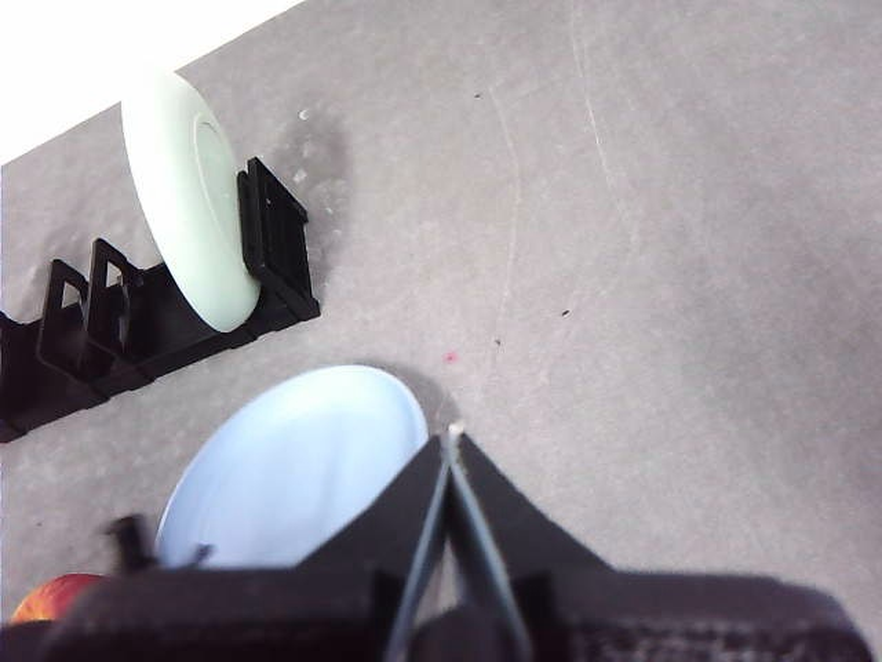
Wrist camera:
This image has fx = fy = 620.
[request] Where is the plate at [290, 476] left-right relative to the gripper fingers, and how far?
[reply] left by 118 mm
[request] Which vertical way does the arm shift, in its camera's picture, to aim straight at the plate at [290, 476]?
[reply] down
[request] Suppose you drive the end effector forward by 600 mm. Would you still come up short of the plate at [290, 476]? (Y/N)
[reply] N
